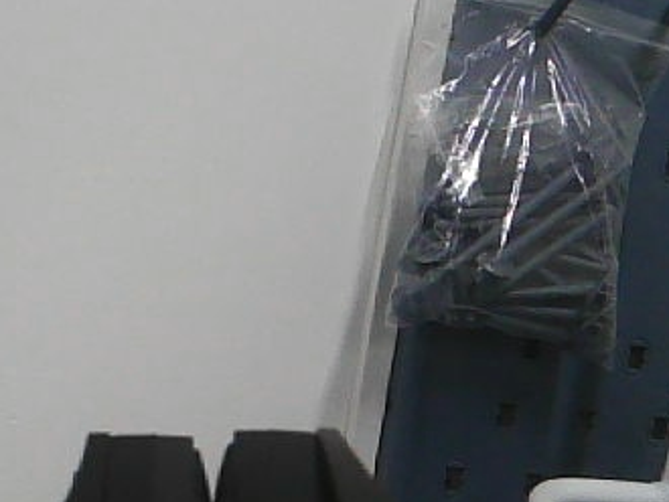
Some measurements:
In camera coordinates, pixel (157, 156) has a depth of 74.1 cm.
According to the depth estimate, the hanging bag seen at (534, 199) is 74.9 cm from the camera.
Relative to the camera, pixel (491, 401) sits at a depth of 82.5 cm.
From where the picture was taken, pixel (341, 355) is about 81.2 cm away.
